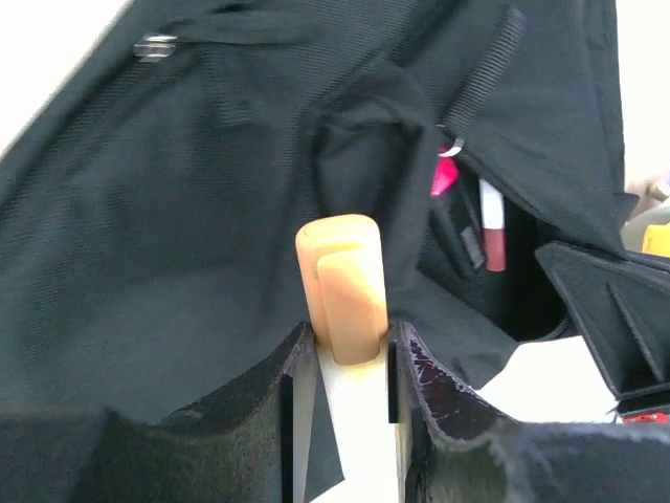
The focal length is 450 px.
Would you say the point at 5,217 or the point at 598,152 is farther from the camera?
the point at 598,152

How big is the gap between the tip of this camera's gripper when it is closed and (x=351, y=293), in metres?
0.028

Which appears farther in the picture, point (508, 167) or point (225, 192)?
point (225, 192)

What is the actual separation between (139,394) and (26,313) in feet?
0.222

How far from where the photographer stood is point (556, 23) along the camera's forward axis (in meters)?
0.194

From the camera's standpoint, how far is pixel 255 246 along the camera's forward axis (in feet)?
0.722

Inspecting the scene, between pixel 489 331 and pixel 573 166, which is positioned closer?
pixel 573 166

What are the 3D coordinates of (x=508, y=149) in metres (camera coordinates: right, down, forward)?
(0.074, -0.044, 0.185)

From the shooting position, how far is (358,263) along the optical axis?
0.120 m

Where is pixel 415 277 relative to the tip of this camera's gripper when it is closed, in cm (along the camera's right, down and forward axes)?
(3.2, -1.4, 7.3)

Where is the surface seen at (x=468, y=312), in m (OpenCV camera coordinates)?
(0.074, 0.034, 0.241)

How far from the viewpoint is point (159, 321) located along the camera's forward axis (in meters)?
0.215

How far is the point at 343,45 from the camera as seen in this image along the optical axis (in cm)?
18.4

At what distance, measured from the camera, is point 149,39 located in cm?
17.0

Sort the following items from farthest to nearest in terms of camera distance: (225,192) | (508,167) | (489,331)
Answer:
(489,331) → (225,192) → (508,167)

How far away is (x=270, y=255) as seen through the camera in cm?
22.5

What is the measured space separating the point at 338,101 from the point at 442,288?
111 mm

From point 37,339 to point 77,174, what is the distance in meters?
0.065

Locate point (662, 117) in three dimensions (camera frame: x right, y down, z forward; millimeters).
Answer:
(415, -170, 527)

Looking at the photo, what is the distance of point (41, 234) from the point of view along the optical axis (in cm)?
17.1

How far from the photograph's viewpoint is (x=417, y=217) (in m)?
0.194

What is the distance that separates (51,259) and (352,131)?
125mm

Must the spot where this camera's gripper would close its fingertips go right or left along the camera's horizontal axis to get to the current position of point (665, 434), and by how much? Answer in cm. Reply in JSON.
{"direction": "right", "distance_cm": 1.6}

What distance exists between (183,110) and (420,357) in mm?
138

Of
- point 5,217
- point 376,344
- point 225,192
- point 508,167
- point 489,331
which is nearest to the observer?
point 376,344

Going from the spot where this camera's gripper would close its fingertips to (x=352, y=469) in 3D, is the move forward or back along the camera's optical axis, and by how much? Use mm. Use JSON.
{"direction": "forward", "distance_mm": 22}

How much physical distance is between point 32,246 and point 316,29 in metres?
0.132
